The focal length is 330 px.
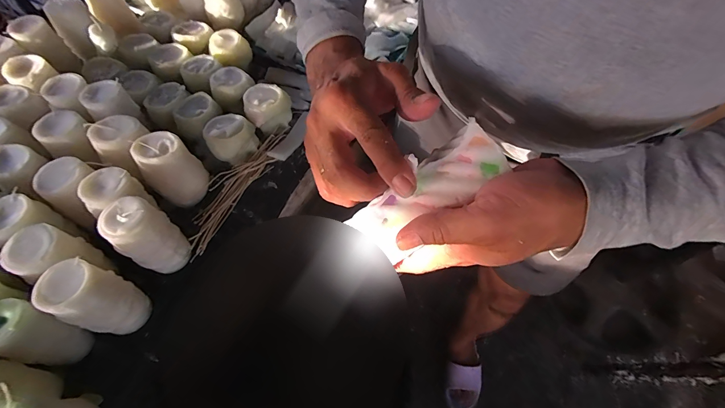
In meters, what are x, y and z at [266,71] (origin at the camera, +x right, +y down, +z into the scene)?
(-0.199, -0.273, 0.685)

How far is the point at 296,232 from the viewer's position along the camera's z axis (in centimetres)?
57.8

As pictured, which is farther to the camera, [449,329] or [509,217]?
[449,329]

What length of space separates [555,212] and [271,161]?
461 mm

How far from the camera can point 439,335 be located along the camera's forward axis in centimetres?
97.0

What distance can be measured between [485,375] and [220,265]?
0.870 meters

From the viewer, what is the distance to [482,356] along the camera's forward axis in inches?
39.95

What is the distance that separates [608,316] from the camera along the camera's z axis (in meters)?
1.105

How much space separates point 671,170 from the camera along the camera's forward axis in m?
0.208

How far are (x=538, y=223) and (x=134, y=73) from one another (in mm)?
680

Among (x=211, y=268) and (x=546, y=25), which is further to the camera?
(x=211, y=268)

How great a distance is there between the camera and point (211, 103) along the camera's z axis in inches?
21.68

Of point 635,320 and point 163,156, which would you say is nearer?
point 163,156

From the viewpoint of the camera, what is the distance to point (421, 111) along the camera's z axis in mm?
229

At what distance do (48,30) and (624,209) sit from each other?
2.814 ft

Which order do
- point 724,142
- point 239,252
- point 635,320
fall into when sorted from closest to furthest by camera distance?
point 724,142, point 239,252, point 635,320

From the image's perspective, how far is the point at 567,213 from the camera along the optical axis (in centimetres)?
19.1

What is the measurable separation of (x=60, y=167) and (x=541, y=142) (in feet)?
1.939

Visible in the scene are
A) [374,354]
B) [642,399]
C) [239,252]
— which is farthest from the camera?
[642,399]

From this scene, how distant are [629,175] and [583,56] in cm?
8.1

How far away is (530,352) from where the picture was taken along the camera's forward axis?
1.026 m

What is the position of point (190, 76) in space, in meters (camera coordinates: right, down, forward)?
(-0.305, -0.226, 0.588)

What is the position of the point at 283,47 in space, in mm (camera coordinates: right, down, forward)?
(-168, -332, 703)
